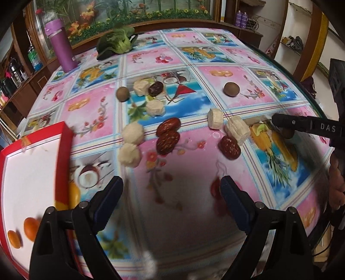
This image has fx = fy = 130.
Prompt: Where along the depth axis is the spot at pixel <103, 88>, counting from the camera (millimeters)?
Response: 216 mm

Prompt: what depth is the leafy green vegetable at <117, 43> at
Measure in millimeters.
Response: 270 mm

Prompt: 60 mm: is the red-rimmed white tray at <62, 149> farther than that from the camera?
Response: yes

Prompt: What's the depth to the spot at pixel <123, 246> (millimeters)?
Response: 92 mm

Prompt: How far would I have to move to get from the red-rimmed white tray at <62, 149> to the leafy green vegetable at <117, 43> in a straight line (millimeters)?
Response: 317 mm

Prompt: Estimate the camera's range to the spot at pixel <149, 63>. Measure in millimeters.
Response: 258 mm

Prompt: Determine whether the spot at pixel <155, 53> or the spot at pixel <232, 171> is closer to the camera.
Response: the spot at pixel <232, 171>

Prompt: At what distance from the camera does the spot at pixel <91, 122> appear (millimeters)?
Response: 174 mm

